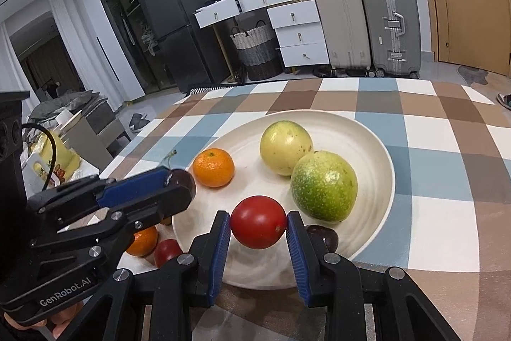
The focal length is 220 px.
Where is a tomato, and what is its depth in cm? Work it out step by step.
Position in the image: (257, 219)
Endpoints: (236, 206), (280, 238)
Size in the image = √((280 − 236)² + (238 − 206)²) = 54 px
Physical size ≈ 3.1 cm
Depth = focal length × physical size / size in the image = 220 × 3.1 / 54 = 12.6 cm
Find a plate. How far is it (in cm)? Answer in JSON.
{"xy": [263, 269], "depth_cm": 15.7}
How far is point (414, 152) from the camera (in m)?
0.19
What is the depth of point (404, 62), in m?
1.14
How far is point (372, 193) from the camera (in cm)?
17.1
